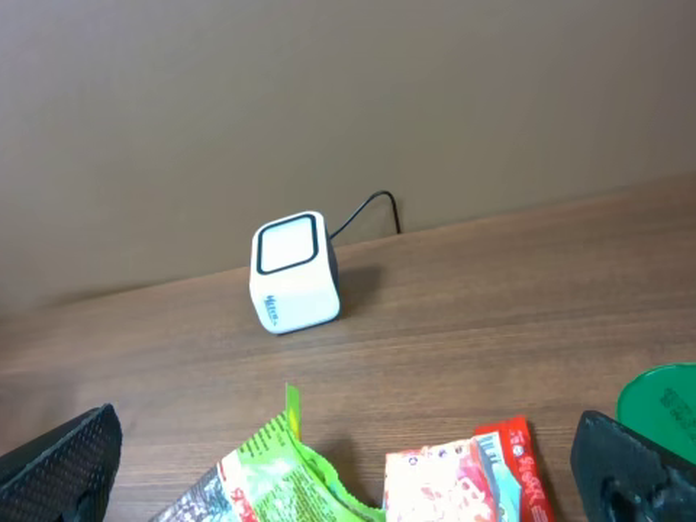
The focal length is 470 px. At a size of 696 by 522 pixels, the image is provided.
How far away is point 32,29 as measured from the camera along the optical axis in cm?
59.9

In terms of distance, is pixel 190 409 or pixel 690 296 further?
pixel 190 409

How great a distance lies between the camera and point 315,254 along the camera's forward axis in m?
0.499

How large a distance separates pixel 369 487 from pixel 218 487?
95mm

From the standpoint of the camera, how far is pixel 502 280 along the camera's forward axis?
0.466m

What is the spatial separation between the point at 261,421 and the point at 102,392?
0.241 m

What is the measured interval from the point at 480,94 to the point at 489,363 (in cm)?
32.0

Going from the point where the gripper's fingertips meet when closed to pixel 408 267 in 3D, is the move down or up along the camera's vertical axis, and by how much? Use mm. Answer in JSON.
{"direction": "up", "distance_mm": 27}

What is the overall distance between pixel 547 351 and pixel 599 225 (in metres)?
0.209

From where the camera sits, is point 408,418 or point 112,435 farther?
point 408,418

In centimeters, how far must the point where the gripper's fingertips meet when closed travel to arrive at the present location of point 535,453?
24.0

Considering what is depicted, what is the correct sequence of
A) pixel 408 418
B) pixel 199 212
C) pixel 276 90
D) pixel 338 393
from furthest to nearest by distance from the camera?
pixel 199 212
pixel 276 90
pixel 338 393
pixel 408 418

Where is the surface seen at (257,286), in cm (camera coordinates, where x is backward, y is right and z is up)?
(-49.7, -9.5, -2.7)

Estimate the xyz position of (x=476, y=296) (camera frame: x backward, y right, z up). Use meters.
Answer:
(-0.457, 0.125, -0.034)

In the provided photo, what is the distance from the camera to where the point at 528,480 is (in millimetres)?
262

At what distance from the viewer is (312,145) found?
609mm

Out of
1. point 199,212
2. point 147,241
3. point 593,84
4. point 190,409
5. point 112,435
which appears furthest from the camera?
point 147,241

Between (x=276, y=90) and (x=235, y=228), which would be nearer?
(x=276, y=90)

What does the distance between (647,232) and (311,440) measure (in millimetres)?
376

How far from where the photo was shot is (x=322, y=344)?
468mm

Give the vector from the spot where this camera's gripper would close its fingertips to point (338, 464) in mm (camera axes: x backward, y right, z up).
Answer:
(-233, -6, -108)

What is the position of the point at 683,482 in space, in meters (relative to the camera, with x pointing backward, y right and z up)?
(-0.065, 0.047, -0.031)

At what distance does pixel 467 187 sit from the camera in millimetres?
599

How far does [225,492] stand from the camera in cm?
28.2

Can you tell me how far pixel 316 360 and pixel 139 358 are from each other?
25.2cm

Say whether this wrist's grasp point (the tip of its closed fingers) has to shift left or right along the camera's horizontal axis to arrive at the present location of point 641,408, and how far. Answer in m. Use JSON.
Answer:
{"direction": "right", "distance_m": 0.120}

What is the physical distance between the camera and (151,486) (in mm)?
369
